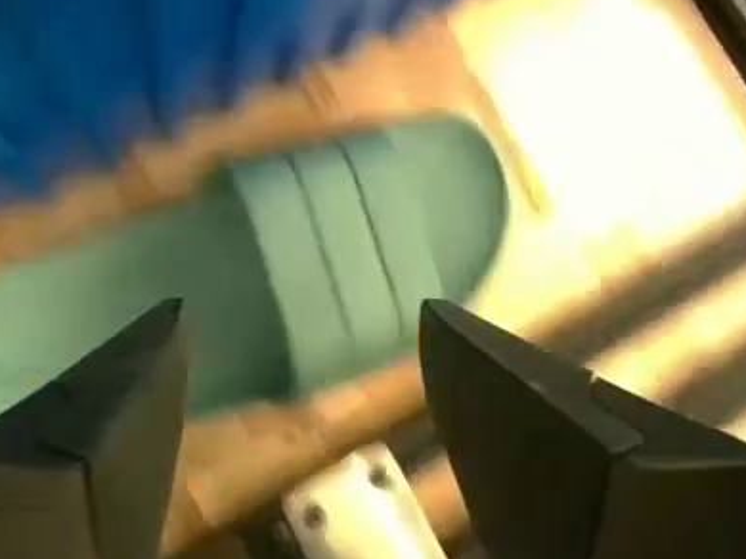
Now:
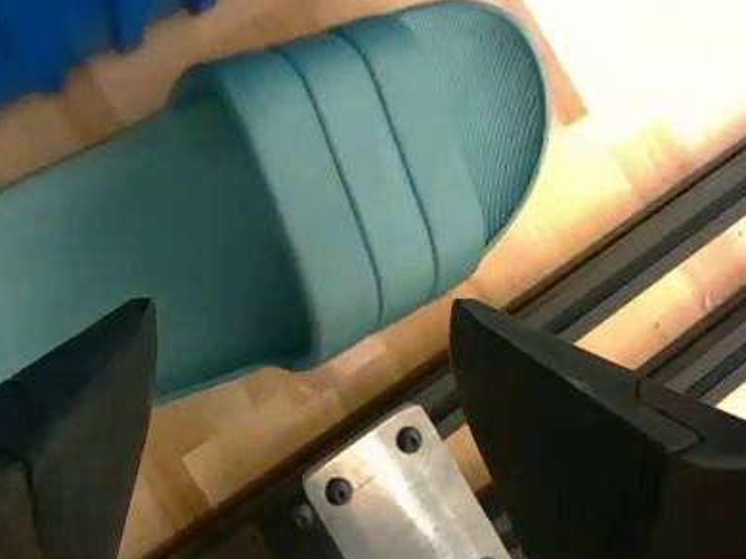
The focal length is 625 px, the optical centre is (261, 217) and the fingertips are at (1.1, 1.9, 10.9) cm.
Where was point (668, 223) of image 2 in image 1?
[625, 309]
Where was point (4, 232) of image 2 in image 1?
[61, 279]
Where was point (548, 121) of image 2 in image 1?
[510, 220]
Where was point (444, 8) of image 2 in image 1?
[428, 128]
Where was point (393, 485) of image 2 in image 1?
[362, 514]
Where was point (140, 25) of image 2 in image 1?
[179, 118]
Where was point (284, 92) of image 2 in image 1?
[282, 187]
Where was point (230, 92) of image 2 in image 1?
[241, 185]
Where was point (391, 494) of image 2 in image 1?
[360, 522]
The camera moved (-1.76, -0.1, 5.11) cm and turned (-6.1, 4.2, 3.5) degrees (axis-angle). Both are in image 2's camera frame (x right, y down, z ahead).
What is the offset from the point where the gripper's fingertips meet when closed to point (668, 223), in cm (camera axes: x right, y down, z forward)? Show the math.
Match in image 1: (625, 309)
Lens distortion: small
Without the rotation = (625, 309) rotated by (6.1, -4.2, -3.5) degrees = (566, 220)
Disparity in x = 566 - 668 = -102 px
Pixels from centre = 566 - 261 = 305 px
Depth = (focal length * move right - pixels from centre * move ahead) / disparity = (625 * (-1.76) - 305 * 5.11) / (-102) = (-1100 - 1558.55) / (-102) = -2658.55 / (-102) = 26.1 cm
Right of the camera ≈ 17.2 cm
Down from the camera ≈ 0.3 cm
Offset = (right, down, depth) - fingertips = (17.2, 0.3, 26.1) - (1.1, 1.9, 10.9) = (16.1, -1.6, 15.2) cm
Is that point where the fingertips would close? no
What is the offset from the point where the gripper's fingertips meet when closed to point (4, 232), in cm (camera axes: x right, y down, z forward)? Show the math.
Match in image 1: (61, 279)
Lens distortion: small
Without the rotation = (61, 279) rotated by (6.1, -4.2, -3.5) degrees = (13, 227)
Disparity in x = 13 - 4 = 9 px, too small to triangulate
Estimated depth ≈ 20.7 cm
Right of the camera = (x - centre x) * depth / focal length = (4 - 261) * 20.7 / 625 = -8.5 cm
Down from the camera = (y - centre y) * depth / focal length = (232 - 217) * 20.7 / 625 = 0.5 cm
Offset = (right, down, depth) - fingertips = (-8.5, 0.5, 20.7) - (1.1, 1.9, 10.9) = (-9.6, -1.4, 9.8) cm
Is that point where the fingertips would close? no
